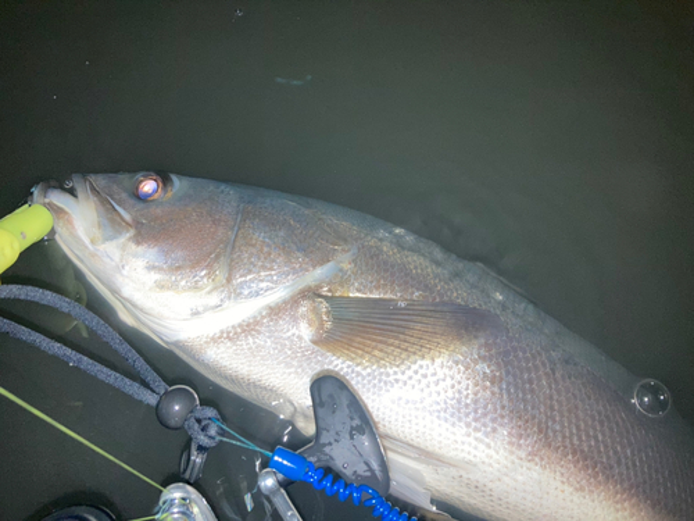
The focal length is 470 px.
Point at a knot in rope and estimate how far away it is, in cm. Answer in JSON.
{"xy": [204, 427], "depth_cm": 19.2}
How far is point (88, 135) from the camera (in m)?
0.274
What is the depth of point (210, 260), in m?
0.187
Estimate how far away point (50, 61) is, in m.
0.283
